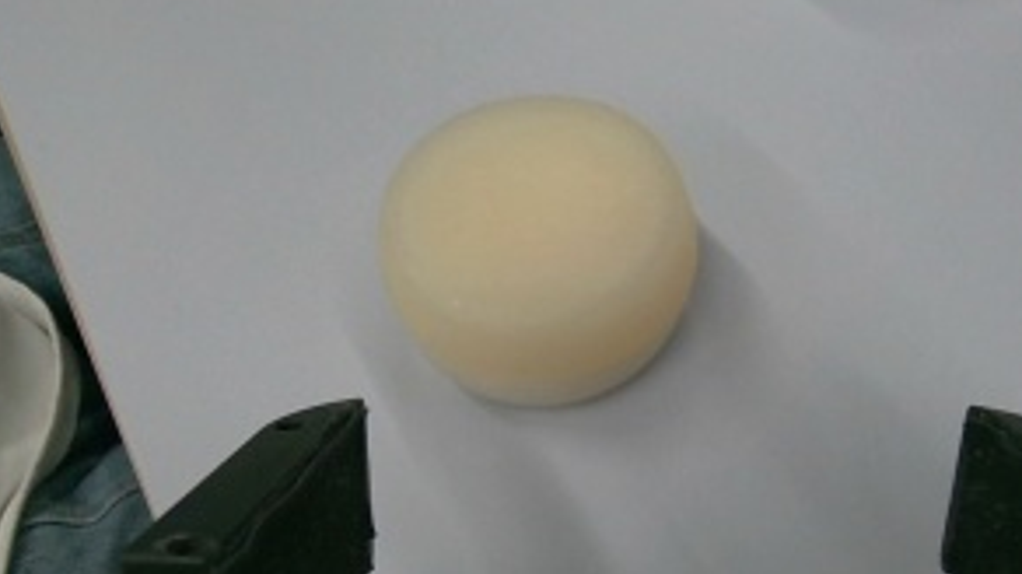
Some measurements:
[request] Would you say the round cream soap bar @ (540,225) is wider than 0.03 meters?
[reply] Yes
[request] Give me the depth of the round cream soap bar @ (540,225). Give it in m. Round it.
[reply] Close to 0.15 meters.
